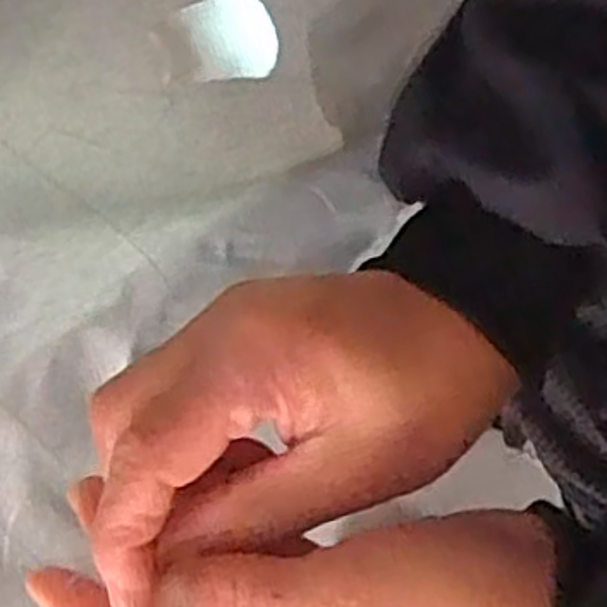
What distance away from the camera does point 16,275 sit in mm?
410

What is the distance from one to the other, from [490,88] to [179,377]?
0.122 metres

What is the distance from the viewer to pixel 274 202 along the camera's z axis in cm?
44.9

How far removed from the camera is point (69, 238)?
0.417m

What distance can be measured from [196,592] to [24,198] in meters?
0.215

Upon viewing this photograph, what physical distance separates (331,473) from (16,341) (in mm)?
188

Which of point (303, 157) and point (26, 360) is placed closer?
point (26, 360)

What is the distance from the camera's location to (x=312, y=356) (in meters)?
0.260

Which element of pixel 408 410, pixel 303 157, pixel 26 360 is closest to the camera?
pixel 408 410

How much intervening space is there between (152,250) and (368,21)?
0.509 ft

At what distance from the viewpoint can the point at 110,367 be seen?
1.384 feet

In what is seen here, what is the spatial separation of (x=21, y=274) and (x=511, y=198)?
22.5 cm

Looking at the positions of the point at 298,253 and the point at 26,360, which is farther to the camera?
the point at 298,253

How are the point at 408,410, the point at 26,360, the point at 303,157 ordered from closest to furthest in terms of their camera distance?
the point at 408,410 → the point at 26,360 → the point at 303,157

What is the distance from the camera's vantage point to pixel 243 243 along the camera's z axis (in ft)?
1.459

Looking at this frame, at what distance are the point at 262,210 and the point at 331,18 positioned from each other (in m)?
0.101

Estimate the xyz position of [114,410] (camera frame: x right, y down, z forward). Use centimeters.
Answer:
(-5.2, 2.9, 27.2)

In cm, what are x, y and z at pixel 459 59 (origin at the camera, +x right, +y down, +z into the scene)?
(4.9, -7.7, 30.5)

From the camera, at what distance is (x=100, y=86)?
43.5cm

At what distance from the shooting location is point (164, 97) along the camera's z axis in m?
0.440

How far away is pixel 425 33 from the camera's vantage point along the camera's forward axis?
1.554 ft

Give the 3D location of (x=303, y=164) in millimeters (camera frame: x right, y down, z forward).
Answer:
(0, -65, 454)
